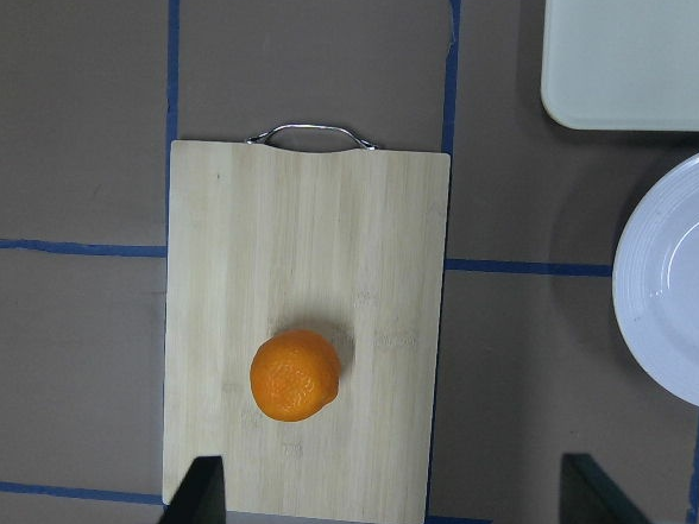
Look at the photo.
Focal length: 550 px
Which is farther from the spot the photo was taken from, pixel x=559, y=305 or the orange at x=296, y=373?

Pixel x=559, y=305.

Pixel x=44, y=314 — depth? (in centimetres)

50.8 centimetres.

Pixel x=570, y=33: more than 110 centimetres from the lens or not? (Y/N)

N.

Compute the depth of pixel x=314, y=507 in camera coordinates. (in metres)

0.497 metres.

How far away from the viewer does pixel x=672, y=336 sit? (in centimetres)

45.9 centimetres.

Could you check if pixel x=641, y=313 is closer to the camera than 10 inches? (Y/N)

N.

